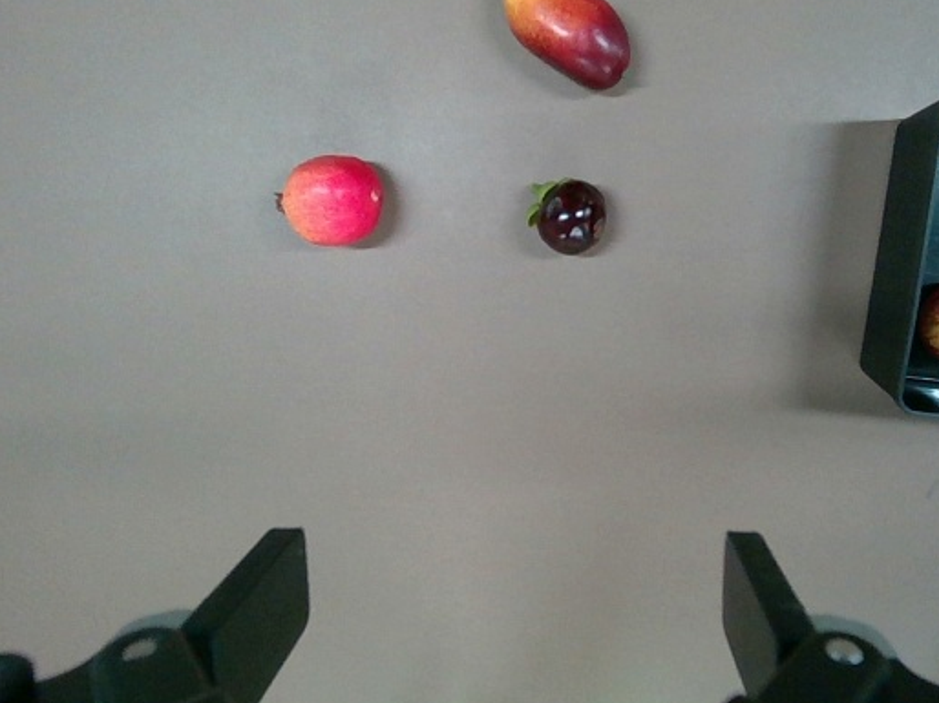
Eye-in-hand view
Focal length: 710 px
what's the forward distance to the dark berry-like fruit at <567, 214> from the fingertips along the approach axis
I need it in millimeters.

414

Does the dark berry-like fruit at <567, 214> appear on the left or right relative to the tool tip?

right

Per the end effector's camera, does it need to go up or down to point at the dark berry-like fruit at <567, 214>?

up

